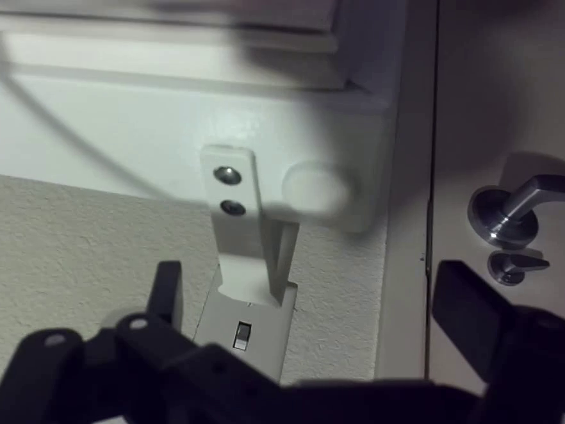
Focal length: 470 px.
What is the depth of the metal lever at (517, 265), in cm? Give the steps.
Real size ≈ 3.0 cm
Endpoints: (516, 284), (519, 254)
Apparent size = √((519 - 516)² + (284 - 254)²) = 30 px
Distance from the camera = focal length · real size / apparent size = 470 · 3.0 / 30 = 47.0 cm
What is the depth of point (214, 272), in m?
0.426
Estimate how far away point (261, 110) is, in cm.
15.2
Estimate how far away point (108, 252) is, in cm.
42.3
